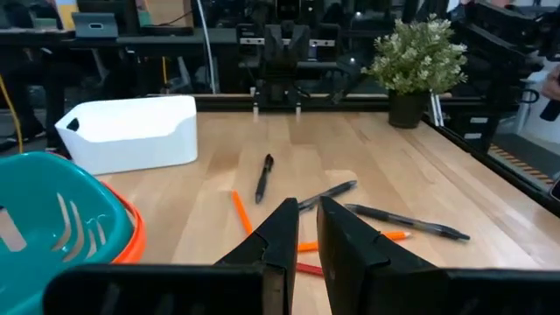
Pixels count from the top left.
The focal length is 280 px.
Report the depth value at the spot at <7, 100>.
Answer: Roughly 202.6 cm.
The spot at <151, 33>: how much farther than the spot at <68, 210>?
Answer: Roughly 78.7 cm.
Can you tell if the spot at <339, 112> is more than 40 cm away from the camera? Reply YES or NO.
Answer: YES.
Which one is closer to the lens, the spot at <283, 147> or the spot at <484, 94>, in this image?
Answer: The spot at <283, 147>.
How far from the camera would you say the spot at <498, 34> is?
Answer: Roughly 73.2 cm.
